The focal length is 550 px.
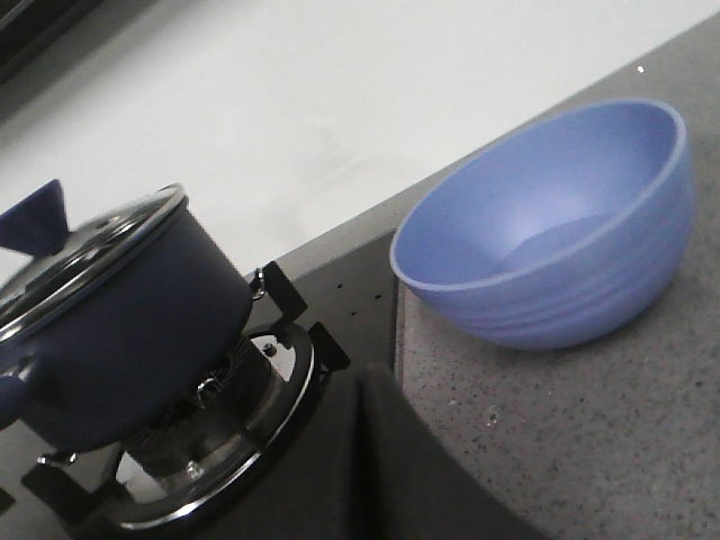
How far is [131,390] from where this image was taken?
0.983ft

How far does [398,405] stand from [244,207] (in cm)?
56.8

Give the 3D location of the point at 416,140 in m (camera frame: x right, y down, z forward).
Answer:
(0.056, -0.127, 0.593)

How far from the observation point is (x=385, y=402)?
95 millimetres

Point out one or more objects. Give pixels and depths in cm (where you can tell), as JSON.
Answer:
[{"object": "speckled counter", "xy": [585, 451], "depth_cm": 22.4}, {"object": "light-blue bowl", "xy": [563, 225], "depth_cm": 33.2}, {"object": "lid", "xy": [91, 253]}, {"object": "pot", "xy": [118, 326], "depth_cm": 29.2}]

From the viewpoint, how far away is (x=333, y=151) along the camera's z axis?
602 mm

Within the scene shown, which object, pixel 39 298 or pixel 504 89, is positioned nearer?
pixel 39 298

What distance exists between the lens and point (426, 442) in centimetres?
8.3

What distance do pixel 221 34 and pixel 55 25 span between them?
146 millimetres

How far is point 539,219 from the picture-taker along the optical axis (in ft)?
1.109

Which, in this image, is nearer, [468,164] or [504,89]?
[468,164]

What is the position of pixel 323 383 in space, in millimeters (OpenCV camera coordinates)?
(-27, 82, 363)

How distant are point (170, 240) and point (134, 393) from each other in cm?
8.6

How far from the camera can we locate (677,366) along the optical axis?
232 millimetres

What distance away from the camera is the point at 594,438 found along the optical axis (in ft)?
0.743

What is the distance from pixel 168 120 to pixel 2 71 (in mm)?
151

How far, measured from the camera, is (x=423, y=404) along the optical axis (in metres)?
0.300

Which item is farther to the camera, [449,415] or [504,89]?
[504,89]
